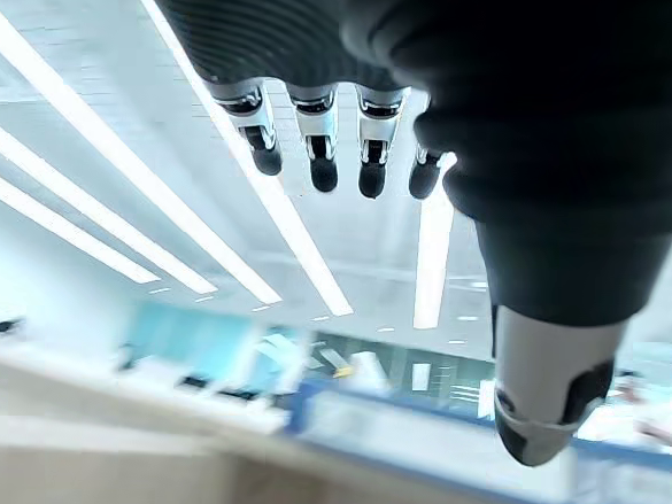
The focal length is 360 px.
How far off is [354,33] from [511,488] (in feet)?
0.909

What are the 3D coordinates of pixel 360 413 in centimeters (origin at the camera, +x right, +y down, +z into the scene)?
(1.8, 12.0, 26.0)

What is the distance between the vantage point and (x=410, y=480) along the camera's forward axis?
0.773 feet

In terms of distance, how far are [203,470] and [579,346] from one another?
0.228 metres

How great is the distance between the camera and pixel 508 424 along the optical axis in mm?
96

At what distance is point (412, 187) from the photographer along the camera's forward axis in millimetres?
181

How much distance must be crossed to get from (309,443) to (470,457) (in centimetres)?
11.2

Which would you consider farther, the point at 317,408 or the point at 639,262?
the point at 317,408

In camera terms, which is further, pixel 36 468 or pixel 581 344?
pixel 36 468

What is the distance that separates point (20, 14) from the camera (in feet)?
4.446

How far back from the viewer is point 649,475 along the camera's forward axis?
22.0 centimetres

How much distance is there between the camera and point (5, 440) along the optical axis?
137 mm

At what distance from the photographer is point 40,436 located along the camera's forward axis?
0.484ft

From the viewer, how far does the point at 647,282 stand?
0.059m

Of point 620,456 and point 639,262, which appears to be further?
point 620,456

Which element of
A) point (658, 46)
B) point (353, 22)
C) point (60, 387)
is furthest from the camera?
point (60, 387)

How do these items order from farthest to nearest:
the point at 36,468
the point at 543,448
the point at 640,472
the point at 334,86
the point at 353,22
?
the point at 640,472 → the point at 36,468 → the point at 334,86 → the point at 543,448 → the point at 353,22

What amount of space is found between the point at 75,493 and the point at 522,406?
0.618 feet

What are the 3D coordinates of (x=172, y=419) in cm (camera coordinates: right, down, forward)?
(-12.2, 12.6, 26.8)

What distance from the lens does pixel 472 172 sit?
0.061m

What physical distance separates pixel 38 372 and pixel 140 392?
0.338 ft

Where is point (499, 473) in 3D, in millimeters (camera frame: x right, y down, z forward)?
(110, 149, 232)

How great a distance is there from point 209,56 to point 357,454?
251 mm
